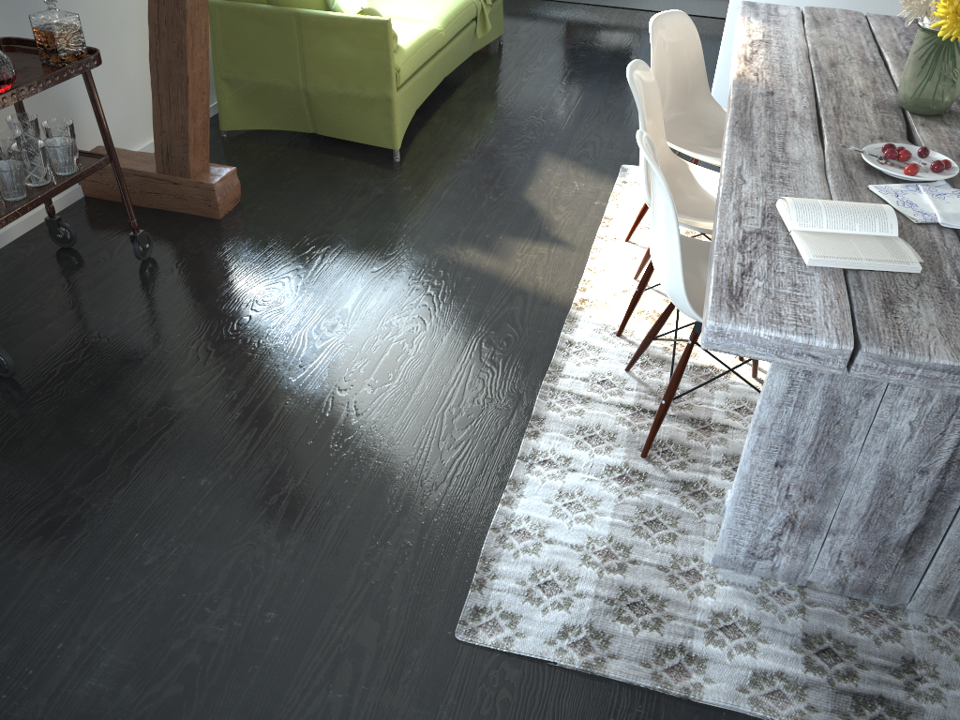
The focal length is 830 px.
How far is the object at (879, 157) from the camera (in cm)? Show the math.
Opposite edges: (841, 145), (926, 165)
True size ≈ 19.7 cm
Size in the image = sqrt((926 - 841)^2 + (165 - 145)^2) = 87 px
Depth = focal length * true size / size in the image = 830 * 19.7 / 87 = 187.9 cm
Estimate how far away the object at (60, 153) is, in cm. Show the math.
Opposite edges: (60, 136), (60, 176)
True size ≈ 12.3 cm
Size in the image = 176 - 136 = 40 px
Depth = focal length * true size / size in the image = 830 * 12.3 / 40 = 255.2 cm
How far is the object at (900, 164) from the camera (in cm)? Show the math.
Opposite edges: (870, 156), (927, 165)
True size ≈ 12.9 cm
Size in the image = sqrt((927 - 870)^2 + (165 - 156)^2) = 58 px
Depth = focal length * true size / size in the image = 830 * 12.9 / 58 = 184.6 cm
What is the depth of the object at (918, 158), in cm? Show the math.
Opposite edges: (867, 158), (957, 168)
True size ≈ 20.4 cm
Size in the image = sqrt((957 - 867)^2 + (168 - 158)^2) = 91 px
Depth = focal length * true size / size in the image = 830 * 20.4 / 91 = 186.1 cm
